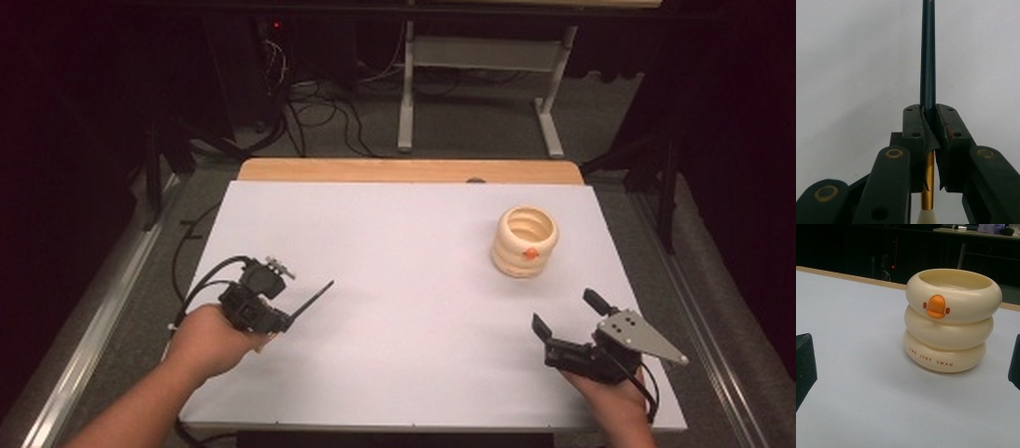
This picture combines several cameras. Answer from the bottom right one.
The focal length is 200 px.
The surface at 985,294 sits 7.7 inches from the camera.
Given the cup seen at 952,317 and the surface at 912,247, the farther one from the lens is the surface at 912,247.
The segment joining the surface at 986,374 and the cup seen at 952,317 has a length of 3.6 inches.
